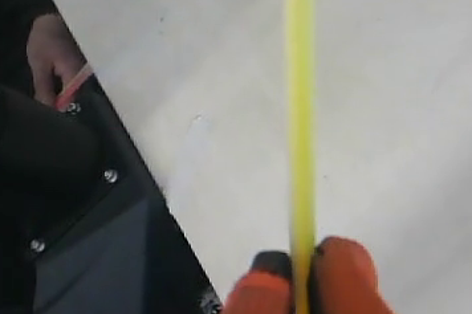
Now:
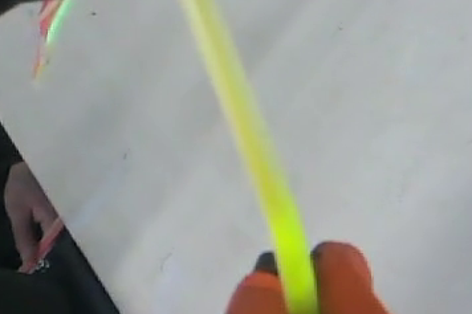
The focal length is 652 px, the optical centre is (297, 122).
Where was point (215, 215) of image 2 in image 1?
[249, 84]
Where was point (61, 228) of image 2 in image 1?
[87, 79]
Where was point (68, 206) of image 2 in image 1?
[100, 55]
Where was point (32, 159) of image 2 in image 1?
[66, 12]
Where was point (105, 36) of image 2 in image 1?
out of view
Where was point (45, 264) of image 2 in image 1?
[77, 107]
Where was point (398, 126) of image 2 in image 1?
[443, 23]
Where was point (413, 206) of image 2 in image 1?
[445, 99]
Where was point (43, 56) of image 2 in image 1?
out of view
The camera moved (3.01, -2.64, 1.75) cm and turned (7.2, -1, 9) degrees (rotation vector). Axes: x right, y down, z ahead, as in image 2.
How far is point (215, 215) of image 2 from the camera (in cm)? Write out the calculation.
Same point in image 1: (249, 84)
Lens distortion: small
Without the rotation = (249, 84) rotated by (-7.2, 1, -9) degrees = (261, 173)
Disparity in x = 261 - 215 = 46 px
Pixels from centre = 261 - 297 = -36 px
Depth = (focal length · move right - pixels from centre · move ahead) / disparity = (652 · 3.01 - (-36) · 1.75) / 46 = (1962.52 - (-63)) / 46 = 2025.52 / 46 = 44.0 cm
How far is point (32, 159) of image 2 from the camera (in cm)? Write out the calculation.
Same point in image 1: (66, 12)
Lens distortion: small
Without the rotation = (66, 12) rotated by (-7.2, 1, -9) degrees = (73, 131)
Disparity in x = 73 - 32 = 41 px
Pixels from centre = 73 - 297 = -224 px
Depth = (focal length · move right - pixels from centre · move ahead) / disparity = (652 · 3.01 - (-224) · 1.75) / 41 = (1962.52 - (-392)) / 41 = 2354.52 / 41 = 57.4 cm
